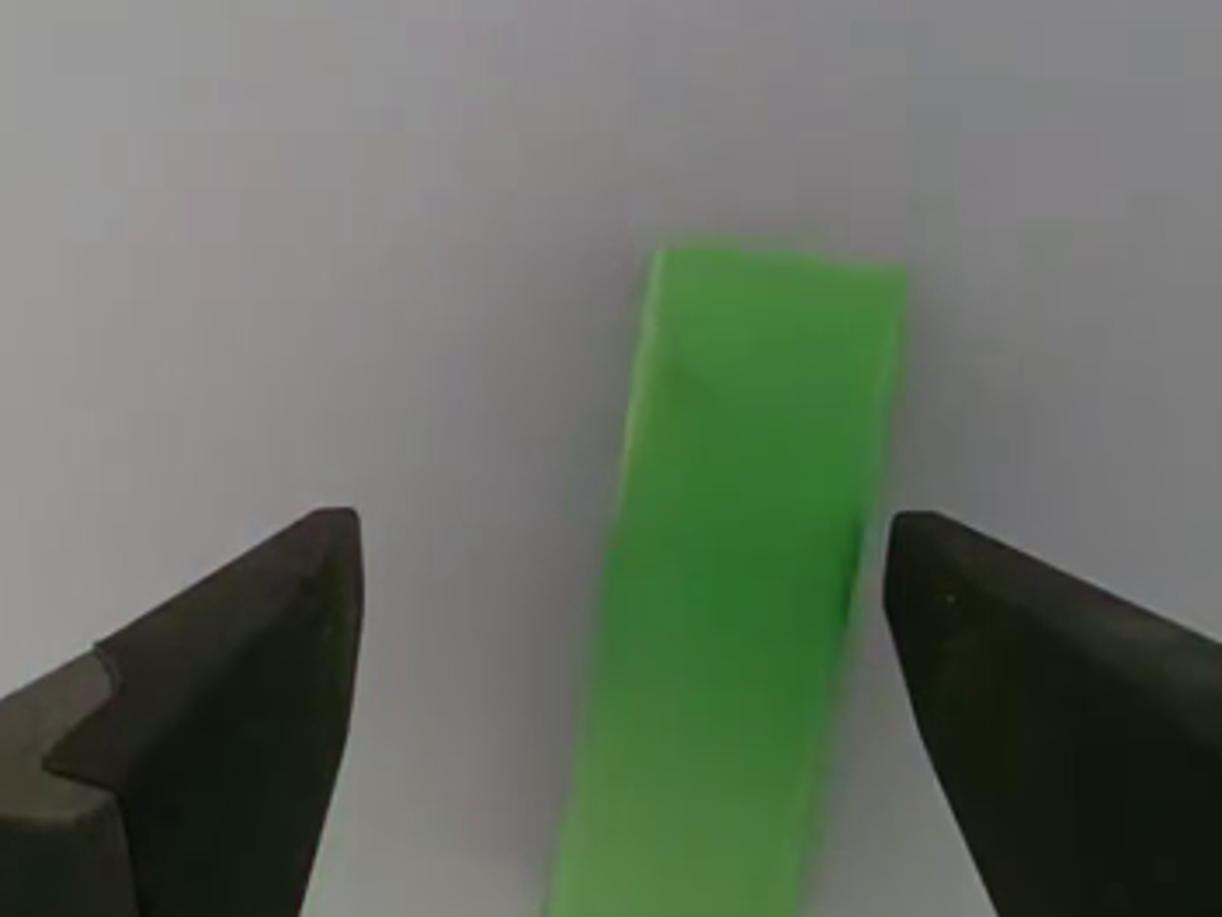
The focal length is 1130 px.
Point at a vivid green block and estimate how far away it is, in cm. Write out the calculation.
Location: (727, 595)
Opposite edges: (603, 606), (846, 645)
Span in the image = sqrt((846 - 603)^2 + (645 - 606)^2) = 246 px
Real span: about 2.3 cm
Depth = focal length * real span / span in the image = 1130 * 2.3 / 246 = 10.6 cm
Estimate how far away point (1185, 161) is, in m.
0.114
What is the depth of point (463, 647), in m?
0.125
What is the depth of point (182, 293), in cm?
12.8
